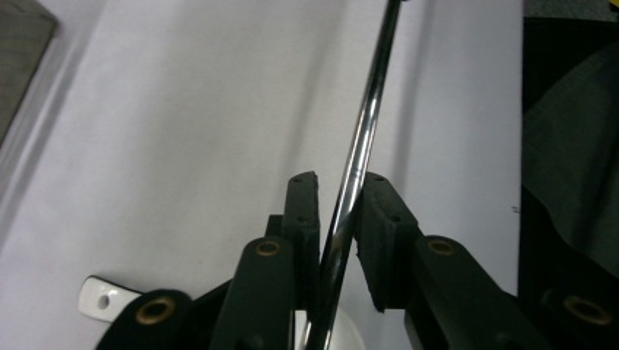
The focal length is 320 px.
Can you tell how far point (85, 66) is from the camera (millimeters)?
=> Roughly 187 mm
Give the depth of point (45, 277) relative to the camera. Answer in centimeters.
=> Roughly 15.5 cm
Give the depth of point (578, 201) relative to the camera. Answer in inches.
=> Roughly 7.8 in
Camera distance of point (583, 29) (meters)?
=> Roughly 0.253 m
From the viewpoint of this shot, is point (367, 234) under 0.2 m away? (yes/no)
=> Yes
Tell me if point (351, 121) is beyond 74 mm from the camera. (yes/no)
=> Yes
